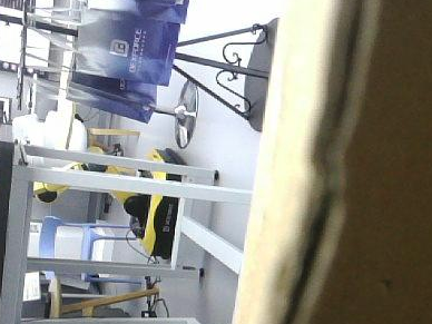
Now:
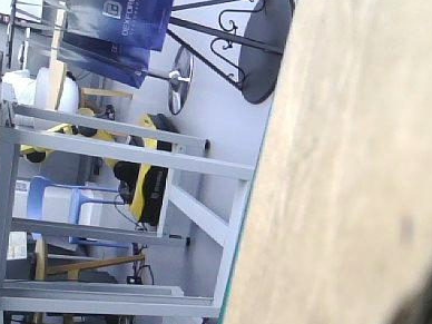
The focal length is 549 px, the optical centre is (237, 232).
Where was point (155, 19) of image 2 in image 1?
[161, 55]
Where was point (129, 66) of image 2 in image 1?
[137, 102]
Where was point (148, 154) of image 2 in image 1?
[158, 185]
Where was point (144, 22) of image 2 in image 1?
[150, 59]
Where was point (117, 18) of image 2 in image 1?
[124, 56]
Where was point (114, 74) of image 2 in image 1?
[122, 110]
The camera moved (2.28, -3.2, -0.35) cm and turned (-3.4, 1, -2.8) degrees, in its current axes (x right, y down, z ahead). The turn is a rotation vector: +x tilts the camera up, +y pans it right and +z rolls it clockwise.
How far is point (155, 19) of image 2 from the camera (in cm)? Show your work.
Match in image 1: (161, 55)
Lens distortion: small
Corrected for the turn = (161, 55) rotated by (3.4, -1, 2.8) degrees = (159, 14)
Disparity in y = 14 - 19 = -5 px, too small to triangulate
Depth ≈ 302.2 cm
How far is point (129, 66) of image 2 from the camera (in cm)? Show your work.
Match in image 1: (137, 102)
Lens distortion: small
Corrected for the turn = (137, 102) rotated by (3.4, -1, 2.8) degrees = (133, 61)
Disparity in y = 61 - 66 = -5 px, too small to triangulate
Depth ≈ 329.1 cm
